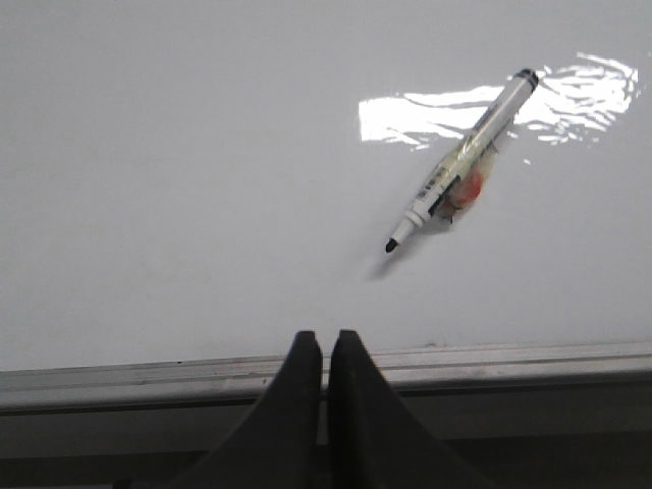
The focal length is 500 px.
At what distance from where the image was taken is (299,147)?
317mm

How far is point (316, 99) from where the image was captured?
0.326 metres

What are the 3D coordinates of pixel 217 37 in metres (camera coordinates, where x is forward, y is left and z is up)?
(0.342, 0.074, 0.126)

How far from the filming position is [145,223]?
0.307 m

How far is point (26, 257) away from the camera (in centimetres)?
30.4

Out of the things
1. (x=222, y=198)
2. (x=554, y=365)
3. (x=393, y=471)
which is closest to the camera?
(x=393, y=471)

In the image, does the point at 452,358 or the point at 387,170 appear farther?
the point at 387,170

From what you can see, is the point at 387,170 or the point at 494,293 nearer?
the point at 494,293

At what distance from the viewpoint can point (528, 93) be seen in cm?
29.6

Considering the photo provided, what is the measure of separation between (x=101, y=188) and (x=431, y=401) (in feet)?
0.766

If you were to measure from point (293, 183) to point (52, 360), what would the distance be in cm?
17.1

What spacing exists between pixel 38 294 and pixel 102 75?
0.147 metres

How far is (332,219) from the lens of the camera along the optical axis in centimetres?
30.4

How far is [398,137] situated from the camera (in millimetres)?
316

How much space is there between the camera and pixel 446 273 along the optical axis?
11.51 inches

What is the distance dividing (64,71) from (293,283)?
21.2 cm

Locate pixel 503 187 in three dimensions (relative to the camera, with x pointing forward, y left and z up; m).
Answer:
(0.305, -0.107, 0.022)

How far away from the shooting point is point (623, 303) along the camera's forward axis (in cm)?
28.4

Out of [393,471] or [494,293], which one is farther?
[494,293]

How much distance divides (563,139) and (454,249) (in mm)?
99

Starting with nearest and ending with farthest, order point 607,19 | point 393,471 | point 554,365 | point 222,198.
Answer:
point 393,471 → point 554,365 → point 222,198 → point 607,19

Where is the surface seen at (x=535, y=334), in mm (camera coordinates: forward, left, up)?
(281, -116, -61)

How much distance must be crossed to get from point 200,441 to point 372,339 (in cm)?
11.2
